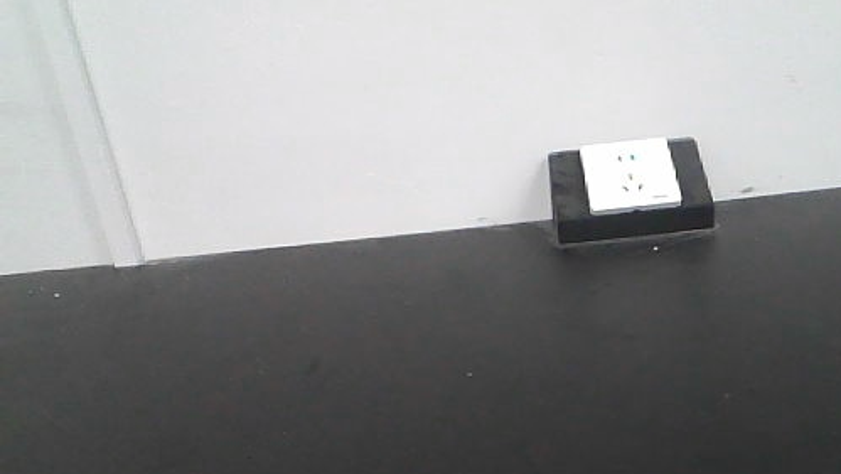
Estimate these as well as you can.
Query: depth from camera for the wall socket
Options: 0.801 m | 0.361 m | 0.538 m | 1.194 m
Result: 0.801 m
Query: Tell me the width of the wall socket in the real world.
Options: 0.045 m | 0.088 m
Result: 0.088 m
